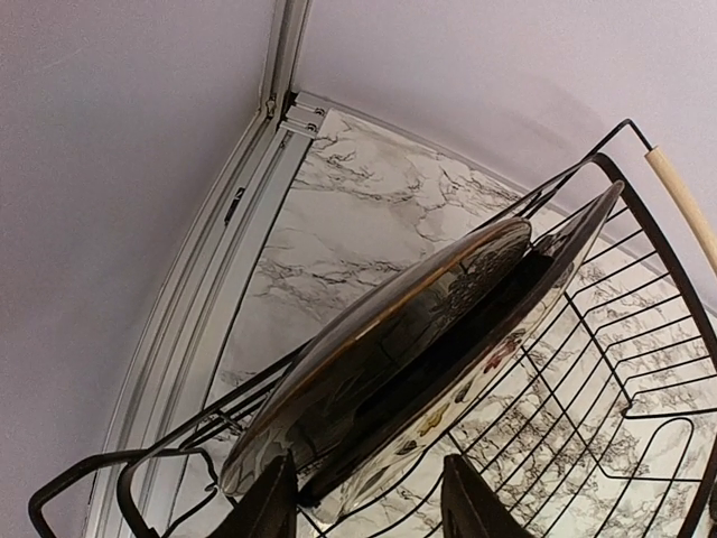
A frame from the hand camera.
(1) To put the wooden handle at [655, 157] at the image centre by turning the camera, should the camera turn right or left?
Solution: right
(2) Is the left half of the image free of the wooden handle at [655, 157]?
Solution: yes
